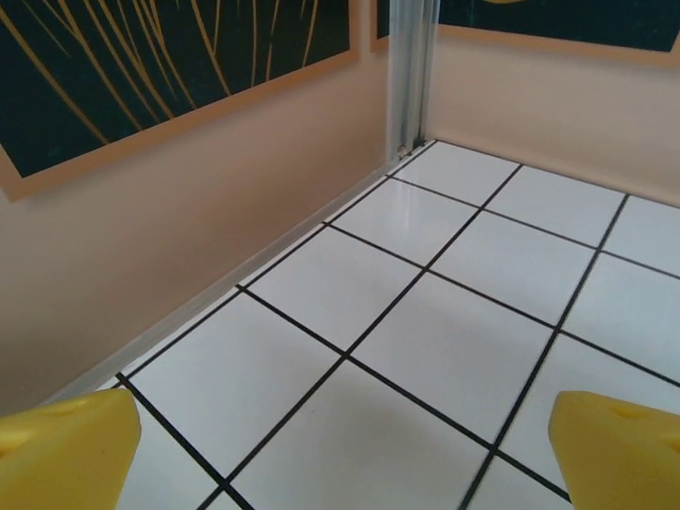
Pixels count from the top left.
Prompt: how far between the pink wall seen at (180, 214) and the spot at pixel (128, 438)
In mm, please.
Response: 251 mm

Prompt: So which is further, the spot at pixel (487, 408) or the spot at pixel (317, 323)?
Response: the spot at pixel (317, 323)

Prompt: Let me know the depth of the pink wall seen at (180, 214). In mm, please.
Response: 320 mm

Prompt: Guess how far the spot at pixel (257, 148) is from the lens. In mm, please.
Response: 355 mm

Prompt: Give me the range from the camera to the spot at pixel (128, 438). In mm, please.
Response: 91 mm

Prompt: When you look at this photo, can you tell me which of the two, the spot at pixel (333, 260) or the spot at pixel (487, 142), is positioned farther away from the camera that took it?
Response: the spot at pixel (487, 142)

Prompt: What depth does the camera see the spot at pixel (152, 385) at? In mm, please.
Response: 256 mm

